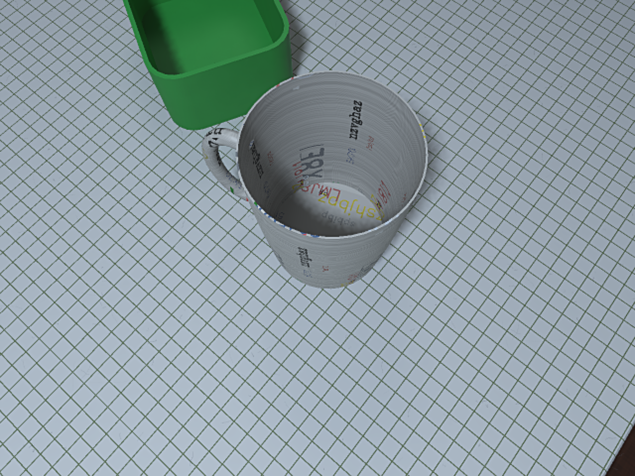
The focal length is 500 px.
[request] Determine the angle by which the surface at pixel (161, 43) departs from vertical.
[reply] About 90°.
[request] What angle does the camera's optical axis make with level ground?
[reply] About 70°.
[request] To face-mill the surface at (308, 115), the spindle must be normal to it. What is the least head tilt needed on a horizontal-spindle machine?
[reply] About 3°.
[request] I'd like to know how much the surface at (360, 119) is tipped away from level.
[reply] About 87°.
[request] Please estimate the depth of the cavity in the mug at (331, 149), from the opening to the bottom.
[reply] About 12cm.
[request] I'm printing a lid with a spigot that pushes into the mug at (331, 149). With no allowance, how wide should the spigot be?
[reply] About 10cm.
